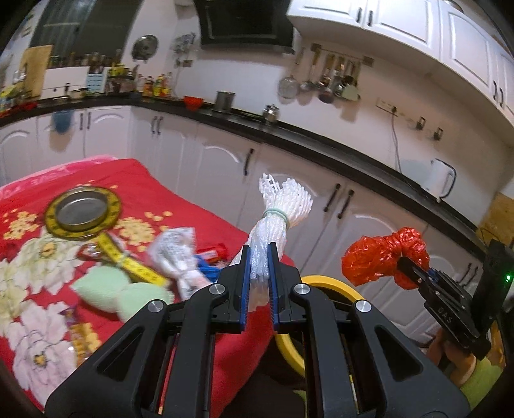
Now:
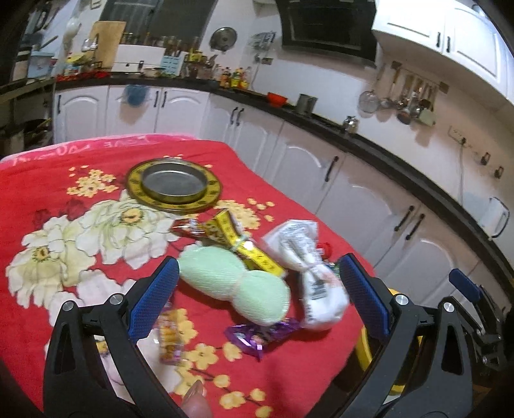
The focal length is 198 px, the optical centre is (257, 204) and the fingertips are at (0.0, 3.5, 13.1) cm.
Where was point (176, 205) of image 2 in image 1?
[82, 232]
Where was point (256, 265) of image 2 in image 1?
[138, 277]
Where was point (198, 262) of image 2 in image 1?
[88, 282]
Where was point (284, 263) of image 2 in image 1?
[164, 273]
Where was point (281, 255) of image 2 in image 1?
[160, 265]
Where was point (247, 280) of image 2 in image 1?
[125, 293]
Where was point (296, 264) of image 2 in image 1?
[171, 272]
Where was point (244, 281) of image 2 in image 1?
[123, 294]
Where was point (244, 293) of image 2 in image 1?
[120, 305]
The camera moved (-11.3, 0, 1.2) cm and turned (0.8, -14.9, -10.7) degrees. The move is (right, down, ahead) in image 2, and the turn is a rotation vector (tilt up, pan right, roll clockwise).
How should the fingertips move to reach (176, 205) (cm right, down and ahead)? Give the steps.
Match in image 1: (82, 232)
Lens distortion: too large to triangulate
Estimated depth ~ 31.6 cm
Right of the camera ~ -13.6 cm
Down from the camera ~ 0.2 cm
From the fingertips = (right, down, depth) - fingertips = (-13.6, 0.2, 31.6) - (0.0, 3.5, 13.1) = (-13.6, -3.3, 18.5) cm
Between the fingers? no
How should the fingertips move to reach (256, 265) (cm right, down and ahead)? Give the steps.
Match in image 1: (138, 277)
Lens distortion: too large to triangulate
Estimated depth ~ 24.6 cm
Right of the camera ~ -0.1 cm
Down from the camera ~ 7.8 cm
From the fingertips = (right, down, depth) - fingertips = (-0.1, 7.8, 24.6) - (0.0, 3.5, 13.1) = (-0.1, 4.3, 11.5) cm
Between the fingers? no
